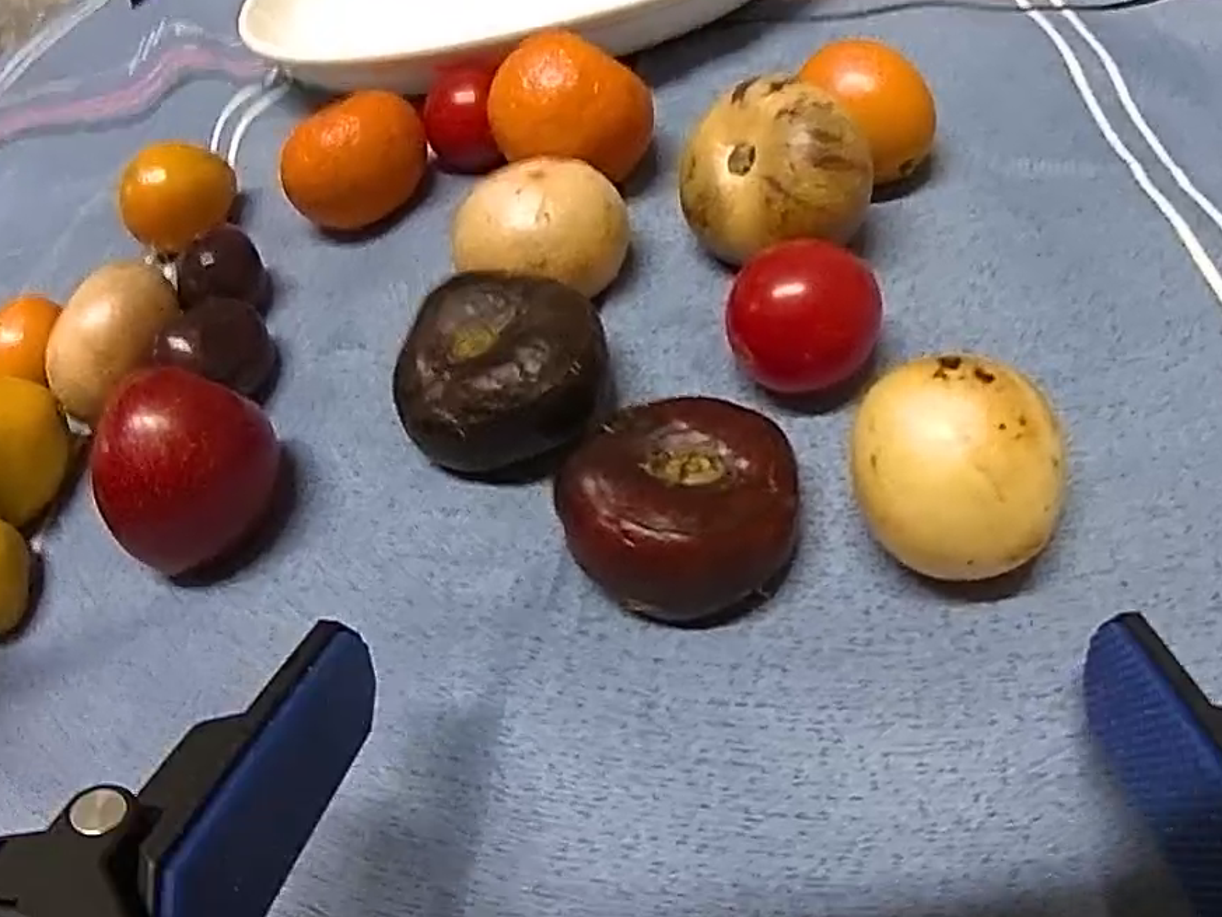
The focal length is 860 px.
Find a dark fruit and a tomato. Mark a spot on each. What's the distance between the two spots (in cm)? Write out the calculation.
Dark fruit: at (676, 506), depth ≈ 13.6 cm
Tomato: at (801, 304), depth ≈ 16.1 cm
Difference in the image plane ≈ 4.1 cm
Depth difference = 16.1 - 13.6 = 2.5 cm
Total distance = √(difference in the image plane² + depth difference²) = √(4.1² + 2.5²) = 4.8 cm
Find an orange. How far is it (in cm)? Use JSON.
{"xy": [560, 95], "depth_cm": 20.5}
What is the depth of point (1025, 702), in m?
0.119
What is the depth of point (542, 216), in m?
0.185
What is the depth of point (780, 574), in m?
0.149
